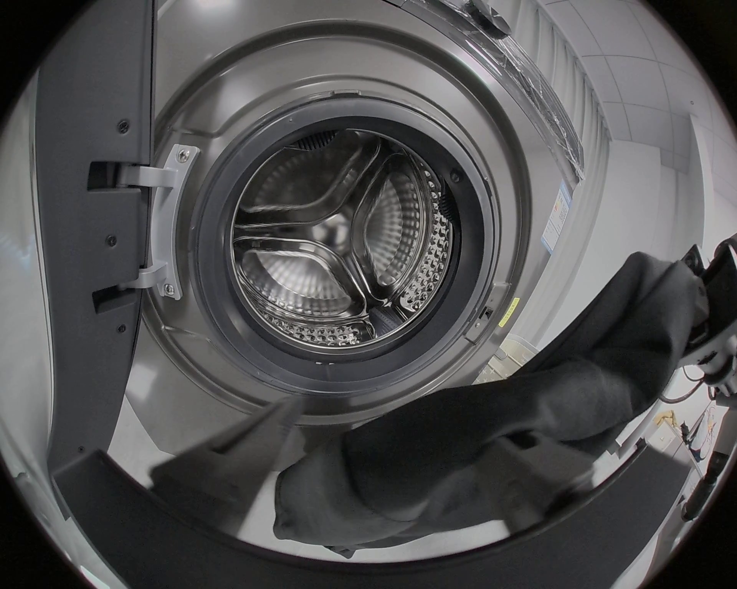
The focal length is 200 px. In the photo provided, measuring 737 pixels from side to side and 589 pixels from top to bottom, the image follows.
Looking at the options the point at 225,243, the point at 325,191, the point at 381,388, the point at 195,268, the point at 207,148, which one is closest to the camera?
the point at 207,148

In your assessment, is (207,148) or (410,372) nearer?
(207,148)

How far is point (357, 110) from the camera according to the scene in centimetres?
11.7

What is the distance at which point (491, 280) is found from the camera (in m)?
0.25

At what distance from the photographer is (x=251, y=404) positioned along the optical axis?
0.694 ft

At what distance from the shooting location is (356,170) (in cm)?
39.2

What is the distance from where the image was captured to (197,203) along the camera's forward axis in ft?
0.38

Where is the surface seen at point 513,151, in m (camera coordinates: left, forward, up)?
(-0.167, 0.165, 0.163)

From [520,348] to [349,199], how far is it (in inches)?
35.60

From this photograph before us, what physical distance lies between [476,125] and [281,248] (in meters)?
0.41

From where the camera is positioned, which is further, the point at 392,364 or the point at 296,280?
the point at 296,280

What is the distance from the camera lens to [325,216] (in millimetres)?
397

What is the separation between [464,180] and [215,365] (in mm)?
331

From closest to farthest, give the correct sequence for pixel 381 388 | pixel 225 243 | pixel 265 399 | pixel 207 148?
pixel 207 148 → pixel 225 243 → pixel 265 399 → pixel 381 388

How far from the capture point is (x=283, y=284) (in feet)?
1.48

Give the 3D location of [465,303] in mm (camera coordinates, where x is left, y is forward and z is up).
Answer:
(-128, 246, -12)

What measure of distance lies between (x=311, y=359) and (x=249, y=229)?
1.021ft

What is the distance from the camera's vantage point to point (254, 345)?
196mm

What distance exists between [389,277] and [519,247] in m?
0.36

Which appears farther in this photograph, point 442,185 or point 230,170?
point 442,185

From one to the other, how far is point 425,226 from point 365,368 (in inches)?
15.54

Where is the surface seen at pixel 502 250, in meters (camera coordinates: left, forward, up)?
(-0.177, 0.229, 0.058)

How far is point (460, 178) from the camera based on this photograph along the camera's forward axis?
181 millimetres
